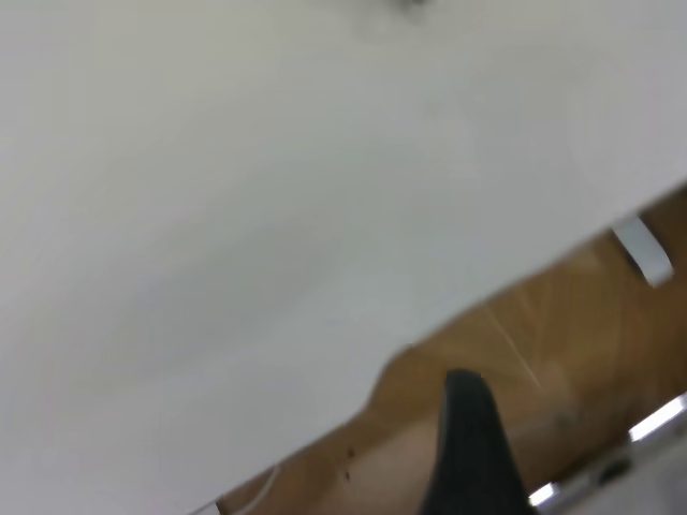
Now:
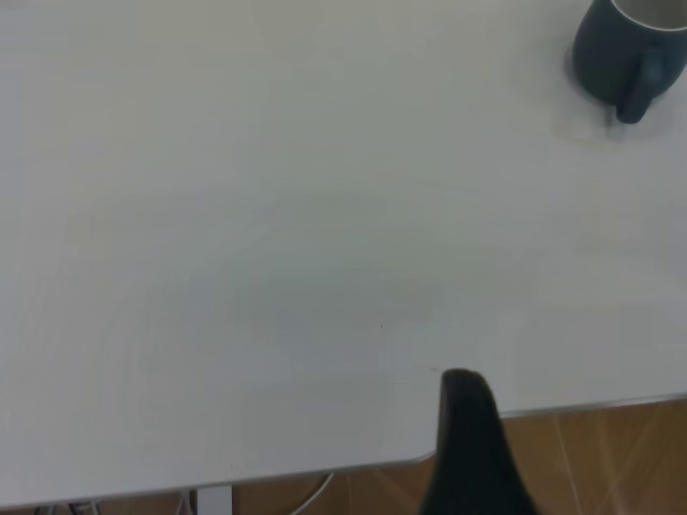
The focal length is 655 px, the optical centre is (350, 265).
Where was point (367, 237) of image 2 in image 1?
[215, 219]
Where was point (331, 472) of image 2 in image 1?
[270, 466]
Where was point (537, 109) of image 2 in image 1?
[334, 20]
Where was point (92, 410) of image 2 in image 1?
[3, 513]
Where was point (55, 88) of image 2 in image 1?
out of view
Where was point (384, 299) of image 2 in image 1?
[257, 276]
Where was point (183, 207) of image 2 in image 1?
[5, 263]
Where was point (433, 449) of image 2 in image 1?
on the gripper
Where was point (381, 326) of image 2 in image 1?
[265, 304]
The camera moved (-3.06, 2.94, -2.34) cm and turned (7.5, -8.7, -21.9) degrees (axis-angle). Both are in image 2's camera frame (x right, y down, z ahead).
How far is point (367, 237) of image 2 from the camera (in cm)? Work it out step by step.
Same point in image 1: (215, 219)
Lens distortion: small
Without the rotation = (215, 219) rotated by (-7.5, 8.7, 21.9) degrees = (325, 276)
Disparity in x = 325 - 367 = -42 px
Pixels from centre = 325 - 350 = -25 px
Depth = (focal length * move right - pixels from centre * move ahead) / disparity = (655 * (-3.06) - (-25) * (-2.34)) / (-42) = (-2004.3 - 58.5) / (-42) = -2062.8 / (-42) = 49.1 cm
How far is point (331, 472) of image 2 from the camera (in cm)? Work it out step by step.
Same point in image 1: (270, 466)
Lens distortion: small
Without the rotation = (270, 466) rotated by (-7.5, 8.7, 21.9) degrees = (278, 531)
Disparity in y = 531 - 472 = 59 px
Pixels from centre = 531 - 265 = 266 px
Depth = (focal length * move down - pixels from centre * move ahead) / disparity = (655 * 2.94 - 266 * (-2.34)) / 59 = (1925.7 - (-622.44)) / 59 = 2548.14 / 59 = 43.2 cm
